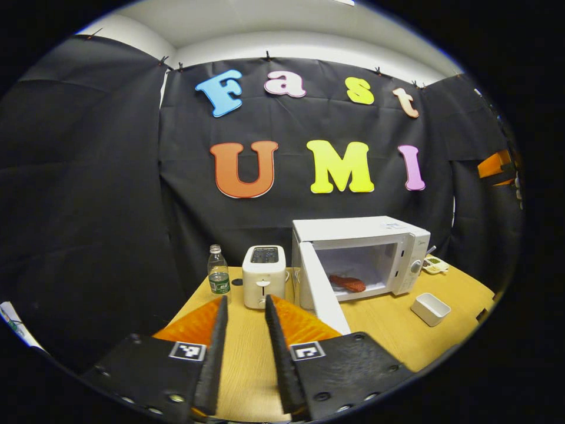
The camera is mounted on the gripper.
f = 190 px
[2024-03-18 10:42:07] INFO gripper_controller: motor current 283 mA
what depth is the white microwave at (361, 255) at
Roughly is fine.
Roughly 67cm
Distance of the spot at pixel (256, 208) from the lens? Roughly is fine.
Roughly 84cm
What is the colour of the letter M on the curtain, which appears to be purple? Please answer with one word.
Yellow
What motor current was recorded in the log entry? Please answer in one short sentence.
The recorded motor current was 283 mA.
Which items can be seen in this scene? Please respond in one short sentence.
A microwave, a toaster, a bottle, a small white dish, a table, black curtains and large colourful letters are visible.
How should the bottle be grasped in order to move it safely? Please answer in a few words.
Gently around its body, kept upright.
